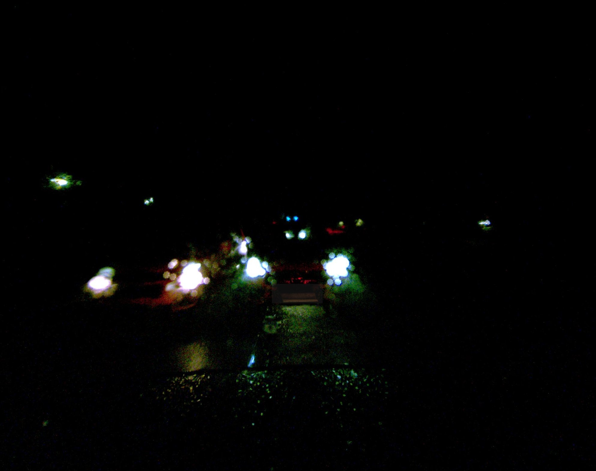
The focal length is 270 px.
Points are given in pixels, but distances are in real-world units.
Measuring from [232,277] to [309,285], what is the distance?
8.00 ft

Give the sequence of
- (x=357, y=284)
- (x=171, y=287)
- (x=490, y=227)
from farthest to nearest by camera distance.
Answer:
(x=490, y=227) → (x=357, y=284) → (x=171, y=287)

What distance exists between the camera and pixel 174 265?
4.74m

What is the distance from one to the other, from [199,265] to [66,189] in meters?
60.1

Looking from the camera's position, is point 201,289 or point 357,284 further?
point 357,284

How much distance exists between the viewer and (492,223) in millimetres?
74709

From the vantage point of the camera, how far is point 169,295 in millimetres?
4265

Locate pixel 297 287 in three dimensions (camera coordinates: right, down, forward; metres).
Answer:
(0.00, 0.84, 4.50)

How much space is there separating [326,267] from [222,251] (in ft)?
7.23

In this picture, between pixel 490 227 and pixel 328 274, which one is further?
pixel 490 227

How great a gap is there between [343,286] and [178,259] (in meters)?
2.83

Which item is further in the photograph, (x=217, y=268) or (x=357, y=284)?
(x=357, y=284)

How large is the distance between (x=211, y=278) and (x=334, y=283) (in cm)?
225

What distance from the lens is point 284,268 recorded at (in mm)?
4603

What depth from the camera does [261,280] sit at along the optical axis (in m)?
4.60

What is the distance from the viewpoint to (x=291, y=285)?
443 centimetres

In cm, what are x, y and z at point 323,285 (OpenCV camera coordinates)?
(43, 82, 457)

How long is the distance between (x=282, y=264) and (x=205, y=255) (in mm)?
1384

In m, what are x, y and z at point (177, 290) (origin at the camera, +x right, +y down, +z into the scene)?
(-1.91, 0.87, 4.37)

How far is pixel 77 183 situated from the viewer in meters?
49.7

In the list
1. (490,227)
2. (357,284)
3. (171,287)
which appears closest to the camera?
(171,287)

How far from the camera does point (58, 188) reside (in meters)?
52.7

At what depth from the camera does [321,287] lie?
449 cm
